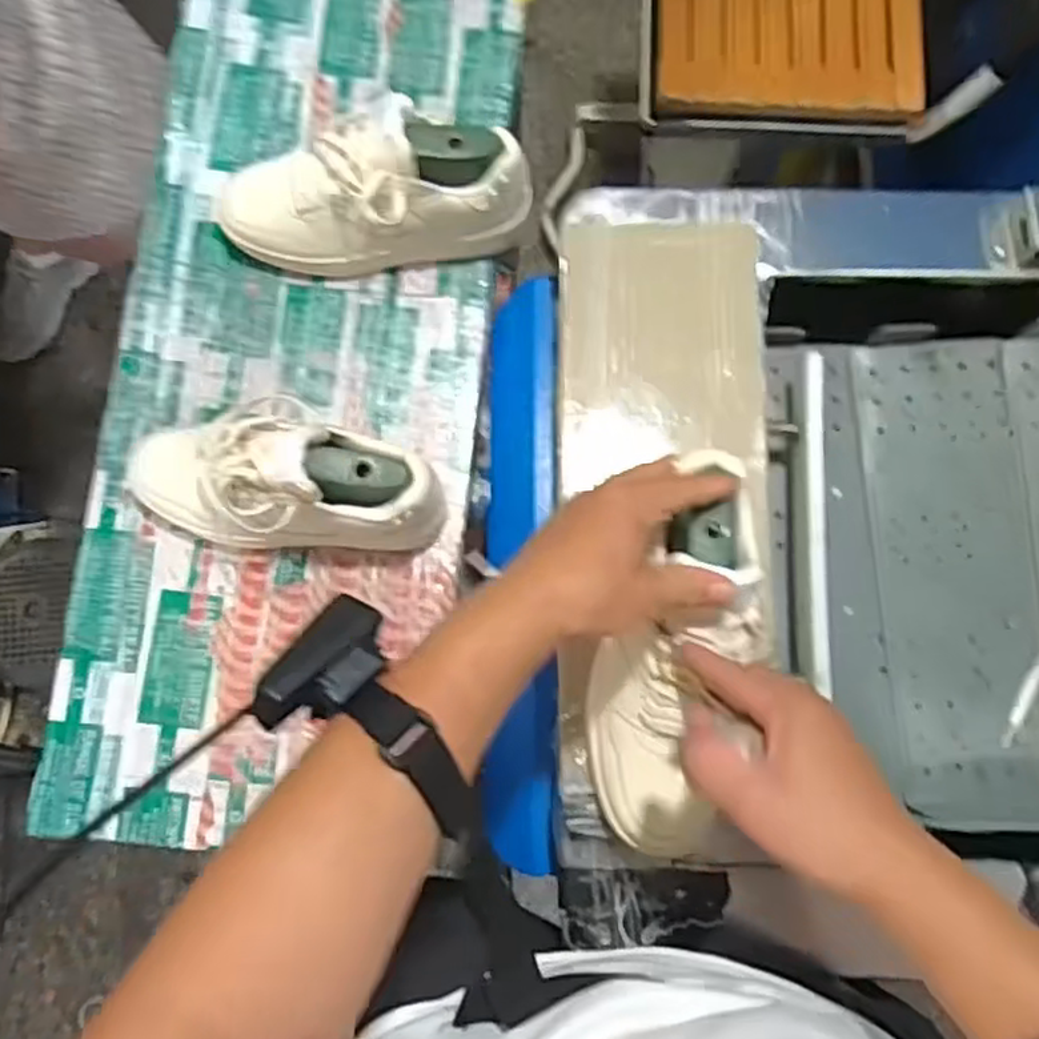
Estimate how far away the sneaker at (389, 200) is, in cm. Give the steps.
Opposite edges: (213, 212), (528, 160)
Actual size across the line of sight ≈ 26.0 cm
Size in the image = √((528 − 213)² + (212 − 160)²) = 319 px
Focal length ≈ 870 px
Distance = focal length × actual size ÷ size in the image = 870 × 26.0 ÷ 319 = 70.9 cm
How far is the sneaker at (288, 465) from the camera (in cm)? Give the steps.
Opposite edges: (126, 475), (439, 479)
Actual size across the line of sight ≈ 24.6 cm
Size in the image = √((439 − 126)² + (479 − 475)²) = 313 px
Distance = focal length × actual size ÷ size in the image = 870 × 24.6 ÷ 313 = 68.4 cm
